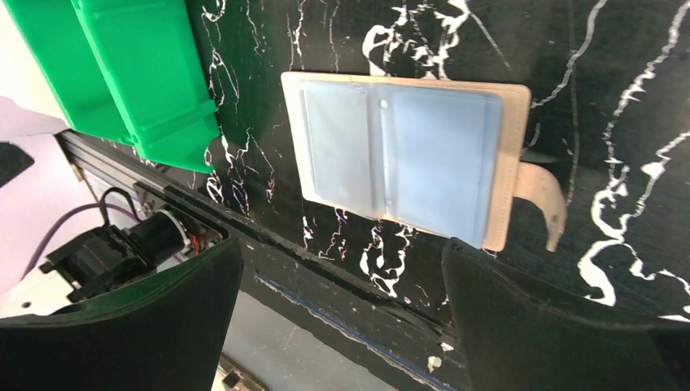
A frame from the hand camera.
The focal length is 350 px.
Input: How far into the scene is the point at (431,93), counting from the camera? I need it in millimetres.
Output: 188
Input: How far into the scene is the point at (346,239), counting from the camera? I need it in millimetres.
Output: 308
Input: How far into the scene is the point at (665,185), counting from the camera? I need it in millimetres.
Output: 157
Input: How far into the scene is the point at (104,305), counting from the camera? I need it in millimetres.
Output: 77
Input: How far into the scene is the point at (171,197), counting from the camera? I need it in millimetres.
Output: 482
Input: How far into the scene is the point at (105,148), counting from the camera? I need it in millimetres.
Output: 533
